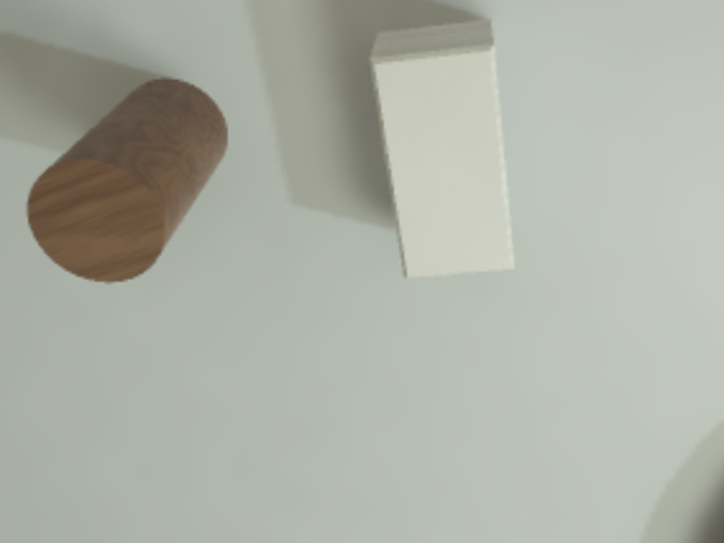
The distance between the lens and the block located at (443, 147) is 22 centimetres.
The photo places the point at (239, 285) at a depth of 28 centimetres.
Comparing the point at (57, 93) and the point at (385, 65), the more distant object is the point at (57, 93).
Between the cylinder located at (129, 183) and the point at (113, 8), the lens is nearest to the cylinder located at (129, 183).
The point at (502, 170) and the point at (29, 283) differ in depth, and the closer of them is the point at (502, 170).
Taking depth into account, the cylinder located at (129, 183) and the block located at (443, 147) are 8 centimetres apart.
